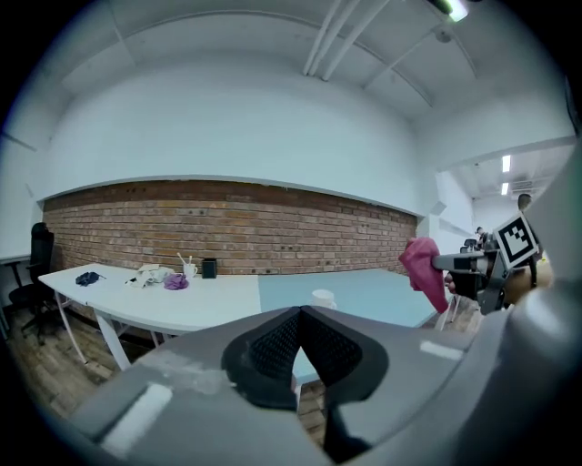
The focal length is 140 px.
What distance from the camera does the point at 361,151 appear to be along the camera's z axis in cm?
101.1

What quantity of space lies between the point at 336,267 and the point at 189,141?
1.442 metres

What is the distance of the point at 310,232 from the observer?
1.042 metres

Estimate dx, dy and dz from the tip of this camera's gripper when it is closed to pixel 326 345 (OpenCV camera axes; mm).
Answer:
(13, 14, -39)

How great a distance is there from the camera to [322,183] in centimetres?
92.1

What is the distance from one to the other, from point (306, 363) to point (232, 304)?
38.3cm

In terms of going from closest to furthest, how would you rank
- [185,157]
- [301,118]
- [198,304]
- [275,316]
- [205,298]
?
[275,316], [198,304], [205,298], [185,157], [301,118]

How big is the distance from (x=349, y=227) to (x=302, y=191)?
513mm

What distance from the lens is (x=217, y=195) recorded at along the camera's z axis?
855 mm

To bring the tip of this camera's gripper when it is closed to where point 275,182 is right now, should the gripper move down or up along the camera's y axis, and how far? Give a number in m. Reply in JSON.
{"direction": "up", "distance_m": 0.417}

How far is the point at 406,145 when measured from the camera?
47.61 inches

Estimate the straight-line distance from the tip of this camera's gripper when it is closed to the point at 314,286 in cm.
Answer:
72.7

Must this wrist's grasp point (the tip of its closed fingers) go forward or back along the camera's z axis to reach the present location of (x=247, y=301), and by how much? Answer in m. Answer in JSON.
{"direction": "forward", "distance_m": 0.444}

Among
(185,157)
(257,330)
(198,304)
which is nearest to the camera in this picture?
(257,330)

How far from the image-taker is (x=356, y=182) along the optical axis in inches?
39.50

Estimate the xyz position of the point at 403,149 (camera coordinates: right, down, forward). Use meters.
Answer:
(1.292, -1.032, 1.188)

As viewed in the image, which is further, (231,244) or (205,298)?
(231,244)

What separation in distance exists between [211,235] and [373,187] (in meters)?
1.338

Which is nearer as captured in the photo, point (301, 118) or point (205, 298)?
point (205, 298)

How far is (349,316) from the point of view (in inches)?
3.20

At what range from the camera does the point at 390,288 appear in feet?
2.322

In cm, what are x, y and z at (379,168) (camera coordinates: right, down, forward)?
(80.2, -63.8, 107.2)

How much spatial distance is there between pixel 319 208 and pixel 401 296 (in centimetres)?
80.8

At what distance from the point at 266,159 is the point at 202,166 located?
0.415 metres

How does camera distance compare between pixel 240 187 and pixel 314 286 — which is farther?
pixel 240 187

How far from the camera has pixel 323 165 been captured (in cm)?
91.8

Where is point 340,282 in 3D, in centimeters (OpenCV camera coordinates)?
(31.2, 29.9, 85.3)
